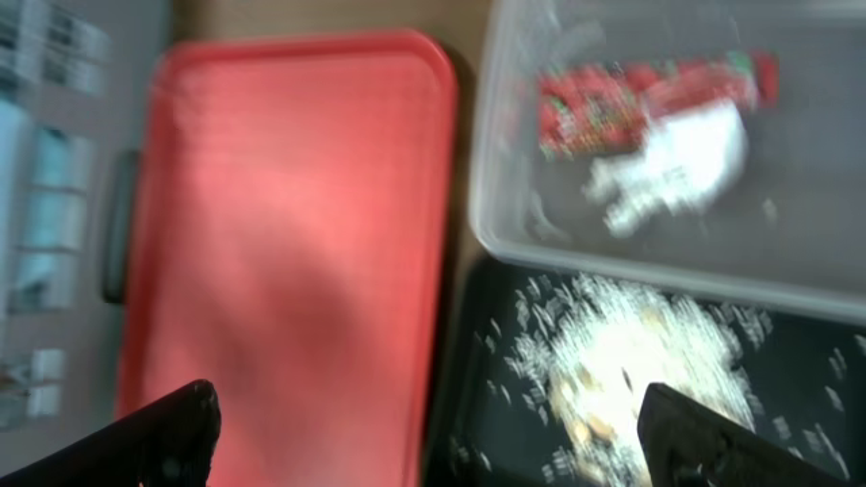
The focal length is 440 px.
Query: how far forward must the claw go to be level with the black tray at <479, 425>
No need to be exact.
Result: Roughly 6 inches.
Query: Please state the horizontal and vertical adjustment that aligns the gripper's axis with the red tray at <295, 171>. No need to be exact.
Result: Move the gripper 5 inches left and 1 inch down.
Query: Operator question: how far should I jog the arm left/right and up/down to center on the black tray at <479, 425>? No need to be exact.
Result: Right by 1 inch, down by 7 inches.
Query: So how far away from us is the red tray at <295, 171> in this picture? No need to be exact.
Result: Roughly 15 inches.
